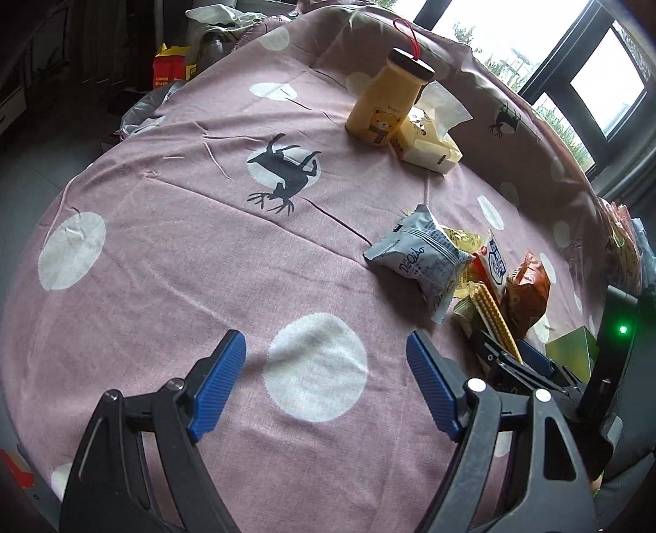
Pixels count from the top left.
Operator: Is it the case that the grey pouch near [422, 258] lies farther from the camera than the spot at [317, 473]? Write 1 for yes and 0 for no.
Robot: 1
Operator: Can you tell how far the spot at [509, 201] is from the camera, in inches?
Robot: 17.0
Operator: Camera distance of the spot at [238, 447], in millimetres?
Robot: 102
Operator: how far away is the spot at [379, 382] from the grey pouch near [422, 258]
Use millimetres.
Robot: 97
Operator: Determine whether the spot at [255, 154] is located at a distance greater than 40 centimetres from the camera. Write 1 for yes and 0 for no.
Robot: 0
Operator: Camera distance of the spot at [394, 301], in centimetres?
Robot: 19.3
